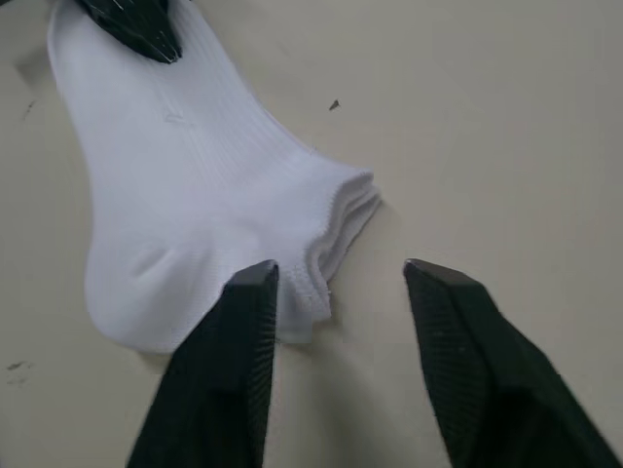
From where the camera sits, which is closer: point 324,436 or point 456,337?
point 456,337

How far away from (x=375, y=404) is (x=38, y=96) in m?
0.219

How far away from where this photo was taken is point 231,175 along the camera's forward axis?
0.148 m

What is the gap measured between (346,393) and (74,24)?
0.230m

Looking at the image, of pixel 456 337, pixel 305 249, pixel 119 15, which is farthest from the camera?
pixel 119 15

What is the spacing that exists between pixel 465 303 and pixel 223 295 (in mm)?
46

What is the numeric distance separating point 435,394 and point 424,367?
0.41 inches

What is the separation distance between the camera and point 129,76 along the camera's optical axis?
7.26 inches

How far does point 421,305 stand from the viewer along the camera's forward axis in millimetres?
90

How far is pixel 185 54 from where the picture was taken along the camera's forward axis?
19.3 centimetres

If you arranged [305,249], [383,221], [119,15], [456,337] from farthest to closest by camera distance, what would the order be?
1. [119,15]
2. [383,221]
3. [305,249]
4. [456,337]

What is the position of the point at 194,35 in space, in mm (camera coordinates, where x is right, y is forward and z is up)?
(-61, 196, 102)

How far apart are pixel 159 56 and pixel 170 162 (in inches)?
2.89

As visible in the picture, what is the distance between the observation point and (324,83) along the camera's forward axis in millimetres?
183

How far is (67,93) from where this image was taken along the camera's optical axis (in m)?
0.187

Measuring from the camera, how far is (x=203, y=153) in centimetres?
15.6

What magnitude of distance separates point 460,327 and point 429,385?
0.026m

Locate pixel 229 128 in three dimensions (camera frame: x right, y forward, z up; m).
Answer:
(-0.034, 0.160, 0.044)

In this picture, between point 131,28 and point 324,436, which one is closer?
point 324,436

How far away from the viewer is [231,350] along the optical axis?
0.209ft

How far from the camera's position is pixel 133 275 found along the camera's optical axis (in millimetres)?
114

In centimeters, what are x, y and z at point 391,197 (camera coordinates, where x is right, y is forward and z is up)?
(3.1, 14.7, 1.3)

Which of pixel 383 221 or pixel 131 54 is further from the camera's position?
pixel 131 54
